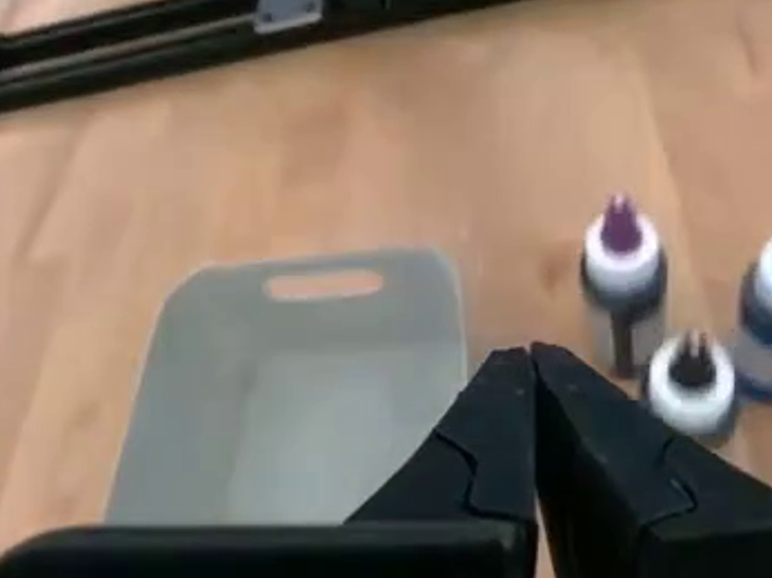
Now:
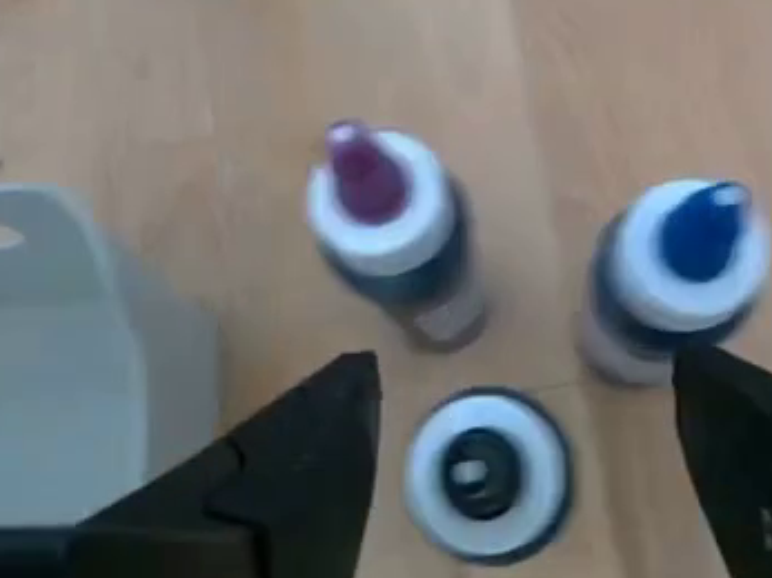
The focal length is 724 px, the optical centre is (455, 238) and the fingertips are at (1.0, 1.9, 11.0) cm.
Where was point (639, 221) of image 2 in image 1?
[770, 249]
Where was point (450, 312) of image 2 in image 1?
[651, 334]
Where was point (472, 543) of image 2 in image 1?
[684, 405]
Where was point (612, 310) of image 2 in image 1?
[757, 313]
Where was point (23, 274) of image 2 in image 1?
[379, 315]
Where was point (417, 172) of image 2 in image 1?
[645, 225]
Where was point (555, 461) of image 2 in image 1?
[731, 373]
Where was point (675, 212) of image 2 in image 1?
out of view
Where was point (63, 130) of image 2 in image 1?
[371, 235]
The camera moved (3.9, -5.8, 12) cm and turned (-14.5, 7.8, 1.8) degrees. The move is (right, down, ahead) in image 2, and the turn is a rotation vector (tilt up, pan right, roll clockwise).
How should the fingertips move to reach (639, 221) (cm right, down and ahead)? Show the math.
Match in image 1: (770, 249)
Lens distortion: small
Without the rotation = (770, 249) rotated by (14.5, -7.8, -1.8) degrees = (663, 58)
Shift in y = 58 − 221 = -163 px
Pixels from centre = 58 − 238 = -180 px
Depth = (focal length × move down − pixels from centre × move ahead) ÷ shift = (724 × (-5.8) − (-180) × 12) ÷ (-163) = (-4199.2 − (-2160)) ÷ (-163) = -2039.2 ÷ (-163) = 12.5 cm
Right of the camera = (x − centre x) × depth ÷ focal length = (639 − 455) × 12.5 ÷ 724 = 3.2 cm
Down from the camera = (y − centre y) × depth ÷ focal length = (221 − 238) × 12.5 ÷ 724 = -0.3 cm
From the fingertips = (right, down, depth) − fingertips = (3.2, -0.3, 12.5) − (1.0, 1.9, 11.0) = (2.2, -2.2, 1.5) cm
Between the fingers? no
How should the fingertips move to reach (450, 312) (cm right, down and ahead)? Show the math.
Match in image 1: (651, 334)
Lens distortion: small
Without the rotation = (651, 334) rotated by (14.5, -7.8, -1.8) degrees = (548, 145)
Shift in y = 145 − 312 = -167 px
Pixels from centre = 145 − 238 = -93 px
Depth = (focal length × move down − pixels from centre × move ahead) ÷ shift = (724 × (-5.8) − (-93) × 12) ÷ (-167) = (-4199.2 − (-1116)) ÷ (-167) = -3083.2 ÷ (-167) = 18.5 cm
Right of the camera = (x − centre x) × depth ÷ focal length = (450 − 455) × 18.5 ÷ 724 = -0.1 cm
Down from the camera = (y − centre y) × depth ÷ focal length = (312 − 238) × 18.5 ÷ 724 = 1.9 cm
From the fingertips = (right, down, depth) − fingertips = (-0.1, 1.9, 18.5) − (1.0, 1.9, 11.0) = (-1.1, 0.0, 7.5) cm
Between the fingers? no
